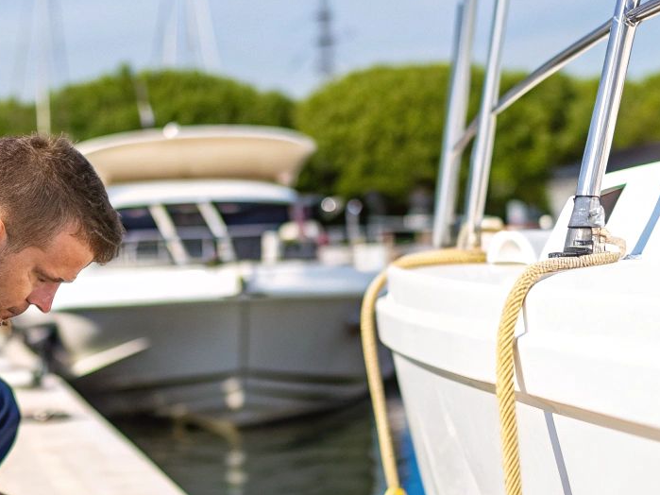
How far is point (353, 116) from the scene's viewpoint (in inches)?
1645

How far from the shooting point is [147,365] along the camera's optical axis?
9472 mm

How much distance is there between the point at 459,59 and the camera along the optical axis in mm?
3937

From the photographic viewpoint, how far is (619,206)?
2.04 m

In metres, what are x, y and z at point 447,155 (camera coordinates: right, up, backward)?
(0.35, 0.28, -3.60)

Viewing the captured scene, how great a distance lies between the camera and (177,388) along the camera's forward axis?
9.56 meters

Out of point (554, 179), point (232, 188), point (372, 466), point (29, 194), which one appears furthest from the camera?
point (554, 179)

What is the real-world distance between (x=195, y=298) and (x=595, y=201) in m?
7.51

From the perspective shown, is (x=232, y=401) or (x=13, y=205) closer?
(x=13, y=205)

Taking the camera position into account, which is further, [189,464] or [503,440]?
[189,464]

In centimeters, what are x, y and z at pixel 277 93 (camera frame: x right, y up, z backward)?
(-199, 574, -4433)

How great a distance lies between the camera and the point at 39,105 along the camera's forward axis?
20516 millimetres

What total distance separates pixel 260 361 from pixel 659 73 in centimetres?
2667

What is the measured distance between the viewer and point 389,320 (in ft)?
9.07

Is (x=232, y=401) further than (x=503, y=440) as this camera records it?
Yes

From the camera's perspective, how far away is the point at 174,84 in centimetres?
4087

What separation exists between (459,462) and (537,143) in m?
36.2

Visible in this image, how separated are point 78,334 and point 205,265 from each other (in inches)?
46.8

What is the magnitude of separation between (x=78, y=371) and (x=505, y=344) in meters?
8.35

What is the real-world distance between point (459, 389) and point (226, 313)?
7.24m

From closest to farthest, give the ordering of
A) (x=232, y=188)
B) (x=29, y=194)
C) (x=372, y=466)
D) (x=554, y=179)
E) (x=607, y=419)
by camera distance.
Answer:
1. (x=607, y=419)
2. (x=29, y=194)
3. (x=372, y=466)
4. (x=232, y=188)
5. (x=554, y=179)

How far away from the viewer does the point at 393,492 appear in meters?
2.88

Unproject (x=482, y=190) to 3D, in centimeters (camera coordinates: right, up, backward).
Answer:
(39, 14, -304)
